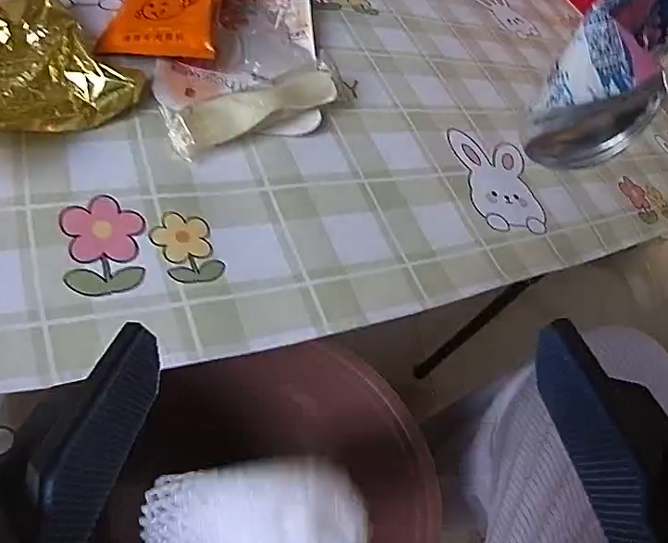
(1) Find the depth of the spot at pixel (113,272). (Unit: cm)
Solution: Looks like 25.1 cm.
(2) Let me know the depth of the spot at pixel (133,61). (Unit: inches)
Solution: Its depth is about 12.6 in.
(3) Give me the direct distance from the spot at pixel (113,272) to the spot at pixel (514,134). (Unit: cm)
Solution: Straight line: 34.7 cm.
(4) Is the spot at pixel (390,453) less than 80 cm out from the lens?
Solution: Yes
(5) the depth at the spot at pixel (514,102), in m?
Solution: Roughly 0.486 m from the viewpoint.
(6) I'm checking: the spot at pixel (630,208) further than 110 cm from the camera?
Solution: No
